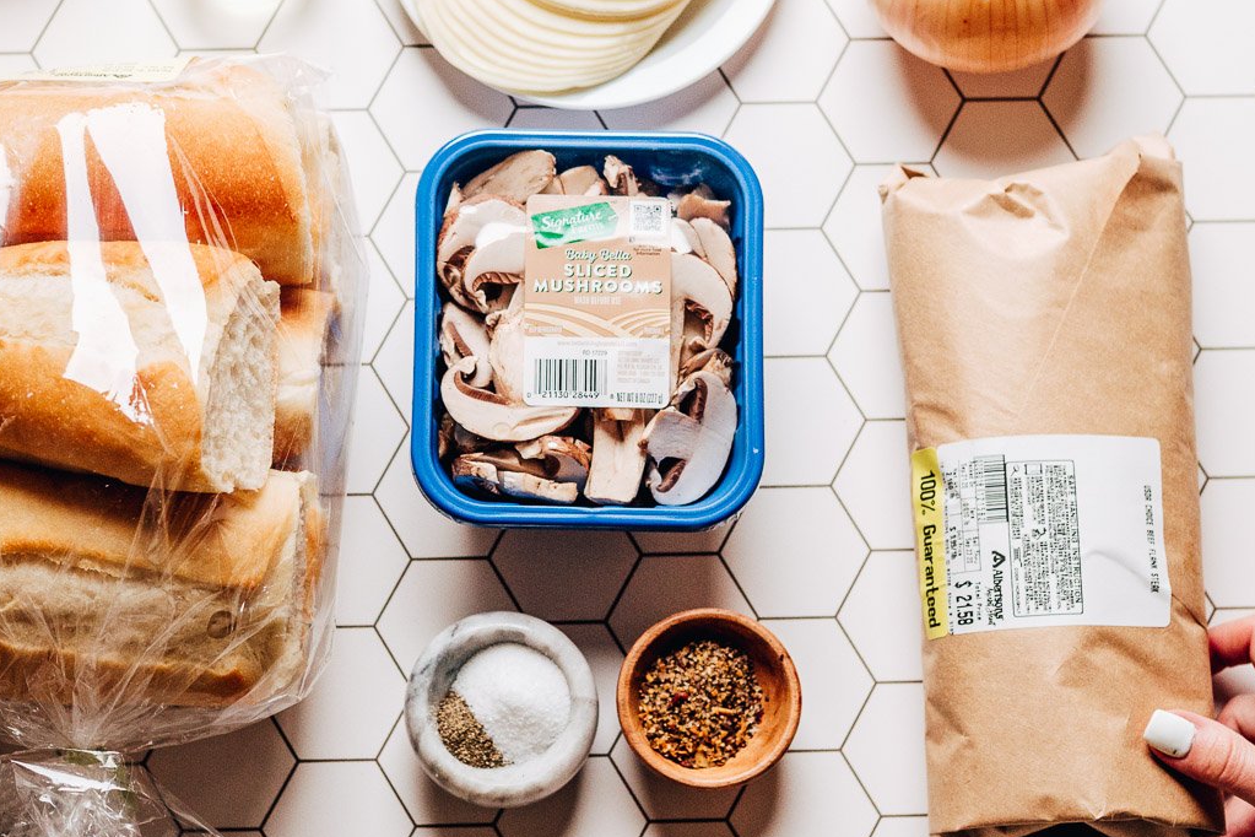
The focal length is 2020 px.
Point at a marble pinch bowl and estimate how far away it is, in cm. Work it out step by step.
Location: (444, 676)
Opposite edges: (453, 624), (545, 795)
Size in the image = √((545 - 453)² + (795 - 624)²) = 194 px
True size ≈ 7.0 cm
Depth = focal length · true size / size in the image = 2020 · 7.0 / 194 = 72.9 cm
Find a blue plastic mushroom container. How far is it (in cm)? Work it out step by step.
Location: (739, 338)
Opposite edges: (574, 527), (612, 135)
Size in the image = √((612 - 574)² + (527 - 135)²) = 394 px
True size ≈ 14.0 cm
Depth = focal length · true size / size in the image = 2020 · 14.0 / 394 = 71.8 cm
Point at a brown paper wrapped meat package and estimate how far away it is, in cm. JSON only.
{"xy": [1058, 368], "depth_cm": 71.9}
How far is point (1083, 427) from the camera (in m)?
0.716
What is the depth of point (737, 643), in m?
0.741
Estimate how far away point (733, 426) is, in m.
0.719
